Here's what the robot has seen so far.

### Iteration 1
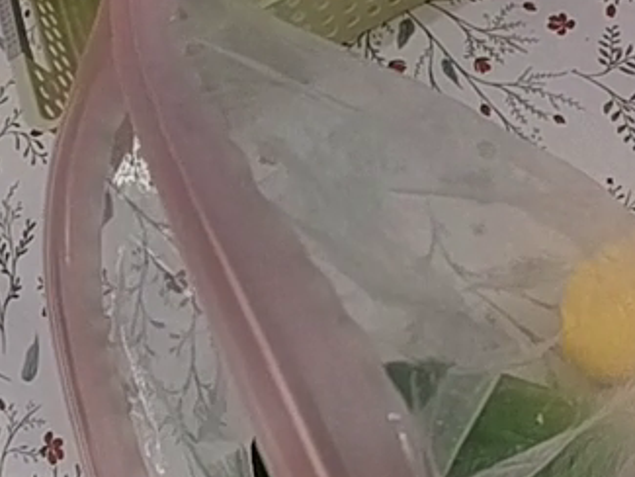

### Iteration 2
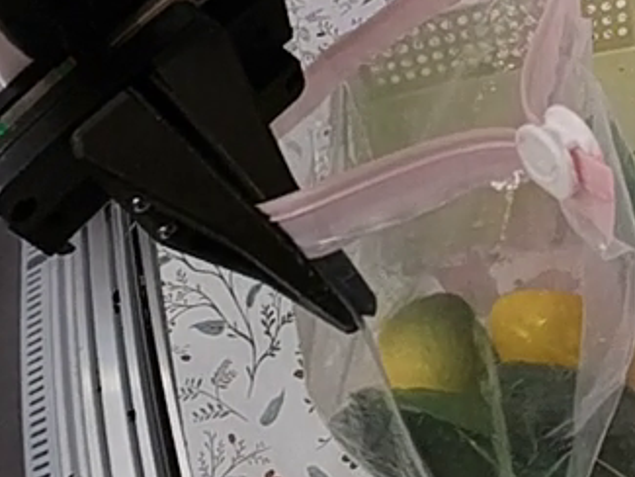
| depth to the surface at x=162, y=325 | 56.0 cm |
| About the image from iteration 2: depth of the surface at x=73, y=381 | 55.3 cm |
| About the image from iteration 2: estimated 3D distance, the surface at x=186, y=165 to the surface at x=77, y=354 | 47.7 cm |
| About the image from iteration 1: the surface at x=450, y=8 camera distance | 40.5 cm |
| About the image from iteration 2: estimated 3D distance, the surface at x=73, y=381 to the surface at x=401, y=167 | 49.6 cm |
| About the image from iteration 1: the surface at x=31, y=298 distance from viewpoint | 40.8 cm |
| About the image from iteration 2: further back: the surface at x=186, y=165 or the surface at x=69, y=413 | the surface at x=69, y=413 |
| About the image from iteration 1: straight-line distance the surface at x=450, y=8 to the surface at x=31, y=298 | 32.9 cm |
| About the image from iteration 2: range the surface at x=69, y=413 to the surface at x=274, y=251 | 45.8 cm |
